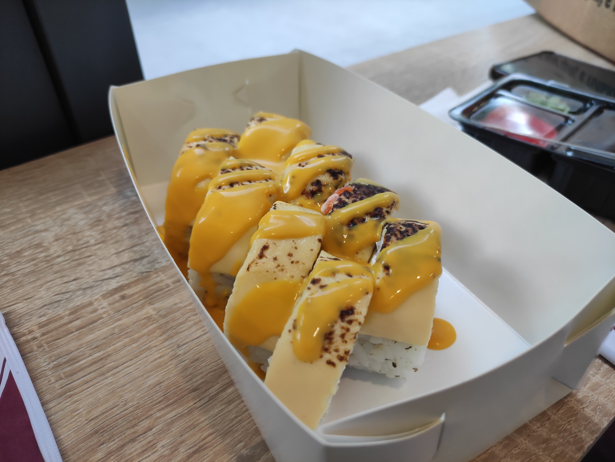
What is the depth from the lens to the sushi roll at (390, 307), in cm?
16.1
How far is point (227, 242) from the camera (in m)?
0.171
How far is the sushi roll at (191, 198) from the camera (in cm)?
20.1
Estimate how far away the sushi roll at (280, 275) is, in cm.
16.3
